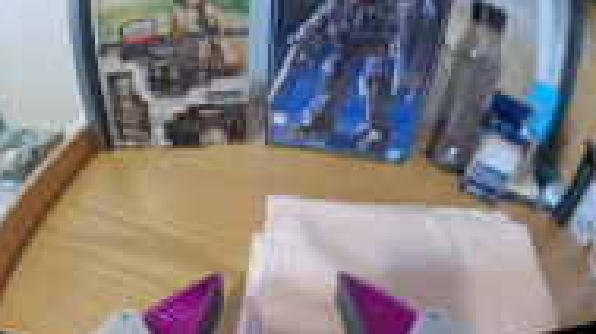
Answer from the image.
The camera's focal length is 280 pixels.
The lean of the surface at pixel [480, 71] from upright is 2 degrees.
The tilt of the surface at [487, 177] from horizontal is 89 degrees.
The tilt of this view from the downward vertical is 52 degrees.
